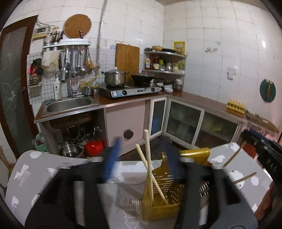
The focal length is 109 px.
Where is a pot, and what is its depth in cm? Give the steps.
Location: (114, 77)
Endpoints: (104, 78), (126, 77)
Size in pixels = √((126 − 104)² + (78 − 77)²) = 22 px
Real size ≈ 23.6 cm
Distance = focal length × real size ÷ size in pixels = 109 × 23.6 ÷ 22 = 116.9 cm
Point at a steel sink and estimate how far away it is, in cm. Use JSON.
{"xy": [70, 104], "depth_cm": 86.9}
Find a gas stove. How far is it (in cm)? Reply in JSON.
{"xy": [130, 90], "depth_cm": 111.6}
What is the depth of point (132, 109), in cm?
119.5
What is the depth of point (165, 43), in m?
1.85
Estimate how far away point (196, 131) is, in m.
1.24
